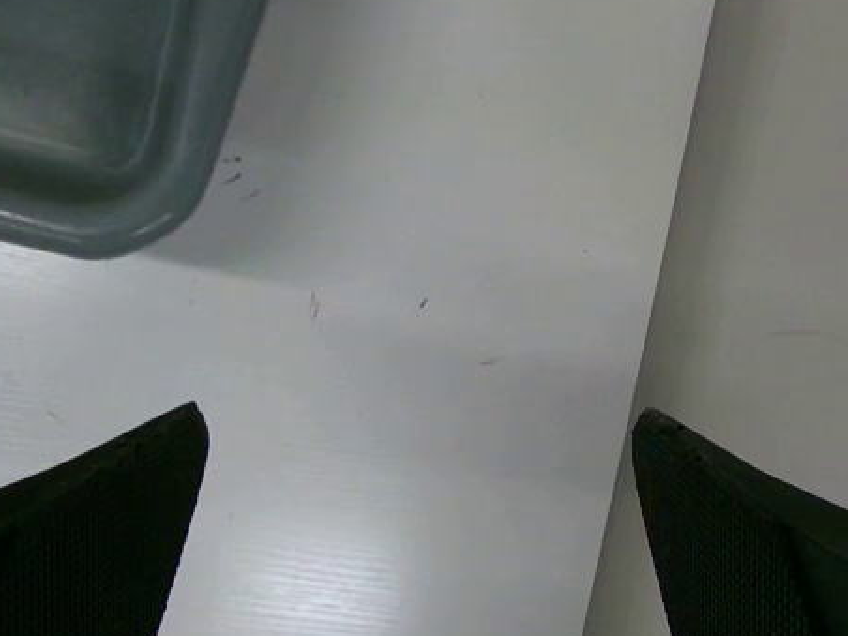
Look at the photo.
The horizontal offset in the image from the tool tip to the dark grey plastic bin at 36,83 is 8.5 in left.
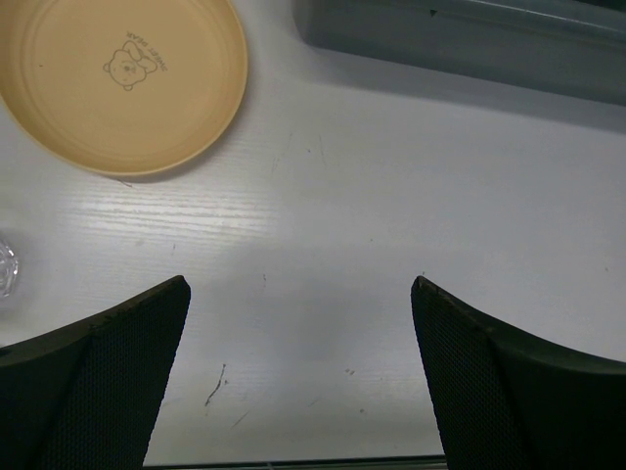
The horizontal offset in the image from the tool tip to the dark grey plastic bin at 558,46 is 7.5 in right.
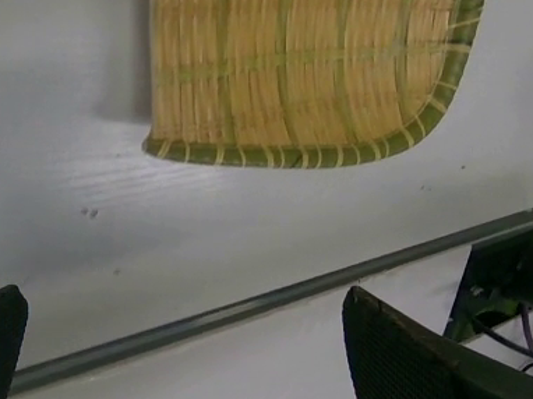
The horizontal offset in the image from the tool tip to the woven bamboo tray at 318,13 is 2.6 in right.
